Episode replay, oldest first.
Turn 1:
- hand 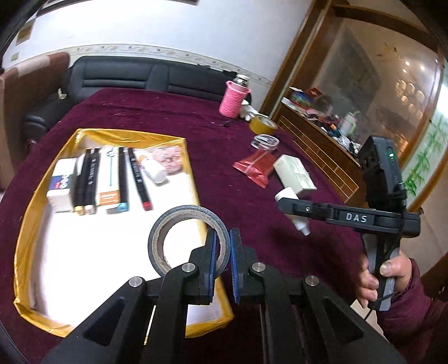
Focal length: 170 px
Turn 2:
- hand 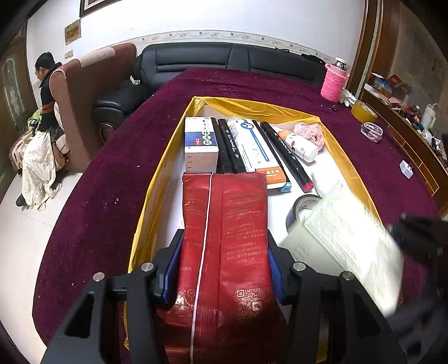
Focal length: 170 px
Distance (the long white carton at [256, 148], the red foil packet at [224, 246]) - 138mm.
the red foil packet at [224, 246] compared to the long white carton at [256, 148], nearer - The red foil packet.
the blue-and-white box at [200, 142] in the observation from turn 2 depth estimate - 172mm.
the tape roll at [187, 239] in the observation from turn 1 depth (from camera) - 212mm.
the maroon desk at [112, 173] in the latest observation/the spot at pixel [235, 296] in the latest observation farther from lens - The maroon desk at [112, 173] in the latest observation.
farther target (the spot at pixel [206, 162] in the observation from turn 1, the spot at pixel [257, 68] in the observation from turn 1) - The spot at pixel [257, 68] in the observation from turn 1.
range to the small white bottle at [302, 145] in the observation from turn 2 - 212mm.
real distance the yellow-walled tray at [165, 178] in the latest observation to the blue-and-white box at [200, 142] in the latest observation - 51mm.
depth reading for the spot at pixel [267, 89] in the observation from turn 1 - 1818mm.
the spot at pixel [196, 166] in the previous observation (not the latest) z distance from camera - 343mm.
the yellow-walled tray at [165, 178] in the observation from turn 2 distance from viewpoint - 159mm.
